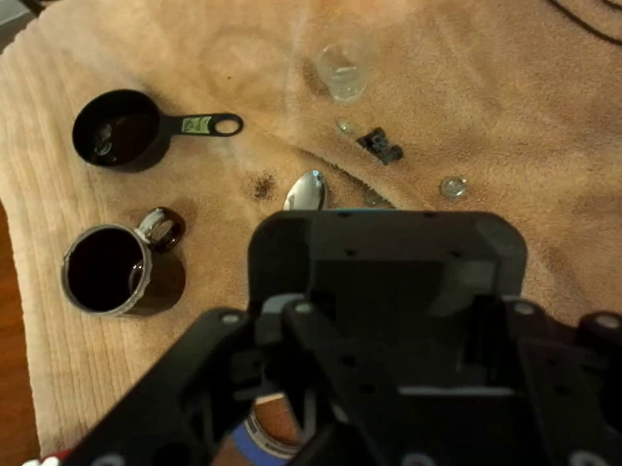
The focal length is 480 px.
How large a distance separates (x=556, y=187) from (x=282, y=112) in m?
0.25

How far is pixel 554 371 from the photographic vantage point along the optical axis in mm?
94

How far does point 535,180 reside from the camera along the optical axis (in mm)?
409

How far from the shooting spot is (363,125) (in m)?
0.45

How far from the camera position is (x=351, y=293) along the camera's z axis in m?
0.14

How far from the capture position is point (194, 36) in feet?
1.67

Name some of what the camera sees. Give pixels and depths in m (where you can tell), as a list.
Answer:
- clear cup (344, 74)
- black measuring scoop (120, 133): 0.484 m
- metal spoon (307, 191): 0.431 m
- dark mug (103, 271): 0.406 m

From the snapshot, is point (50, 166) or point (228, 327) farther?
point (50, 166)

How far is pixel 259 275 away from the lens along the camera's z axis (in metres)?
0.15

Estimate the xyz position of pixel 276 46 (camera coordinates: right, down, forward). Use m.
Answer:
(-0.036, -0.192, 0.487)

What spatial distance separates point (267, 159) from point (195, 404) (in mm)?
372

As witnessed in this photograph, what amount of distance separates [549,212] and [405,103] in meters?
0.16

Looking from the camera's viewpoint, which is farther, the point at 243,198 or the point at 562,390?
the point at 243,198

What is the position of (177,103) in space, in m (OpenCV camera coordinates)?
(-0.137, -0.133, 0.485)

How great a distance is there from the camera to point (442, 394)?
97 mm

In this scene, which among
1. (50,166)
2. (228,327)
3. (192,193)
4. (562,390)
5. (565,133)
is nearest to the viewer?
(562,390)

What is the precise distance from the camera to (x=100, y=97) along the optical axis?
0.46 metres

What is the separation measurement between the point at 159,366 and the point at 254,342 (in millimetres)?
25
